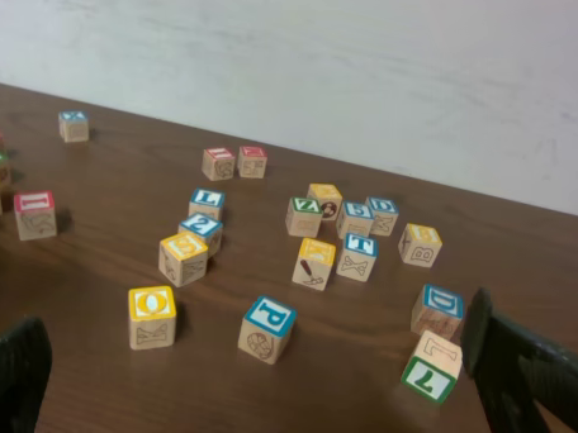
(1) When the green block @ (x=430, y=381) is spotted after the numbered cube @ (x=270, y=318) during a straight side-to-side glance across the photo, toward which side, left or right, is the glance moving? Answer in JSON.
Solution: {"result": "right"}
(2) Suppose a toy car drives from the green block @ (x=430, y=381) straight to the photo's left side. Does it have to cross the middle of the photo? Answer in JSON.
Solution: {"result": "yes"}
